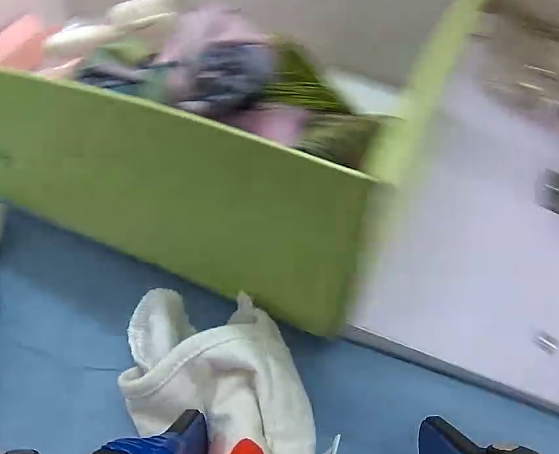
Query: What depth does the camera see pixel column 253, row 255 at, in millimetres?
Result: 153 millimetres or so.
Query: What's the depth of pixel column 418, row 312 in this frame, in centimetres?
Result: Approximately 18 centimetres.
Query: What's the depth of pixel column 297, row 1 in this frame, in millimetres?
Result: That's 244 millimetres.
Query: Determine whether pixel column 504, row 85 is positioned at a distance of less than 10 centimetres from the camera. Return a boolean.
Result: false
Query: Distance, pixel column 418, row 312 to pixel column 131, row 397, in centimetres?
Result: They're about 11 centimetres apart.
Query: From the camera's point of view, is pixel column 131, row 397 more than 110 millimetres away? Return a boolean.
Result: true
